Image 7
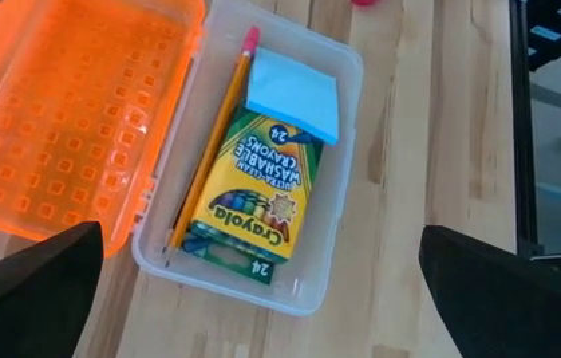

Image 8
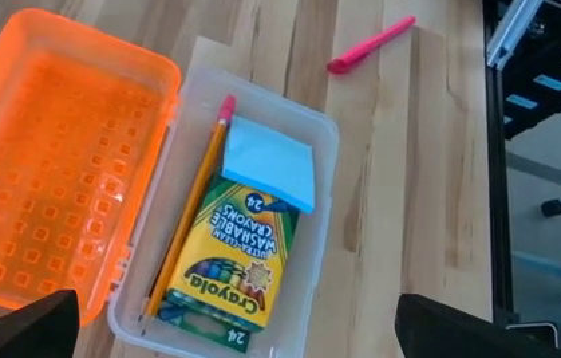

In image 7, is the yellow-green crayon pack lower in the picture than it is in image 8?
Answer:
no
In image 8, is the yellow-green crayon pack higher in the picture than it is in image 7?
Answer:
no
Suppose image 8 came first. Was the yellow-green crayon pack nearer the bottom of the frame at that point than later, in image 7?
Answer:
yes
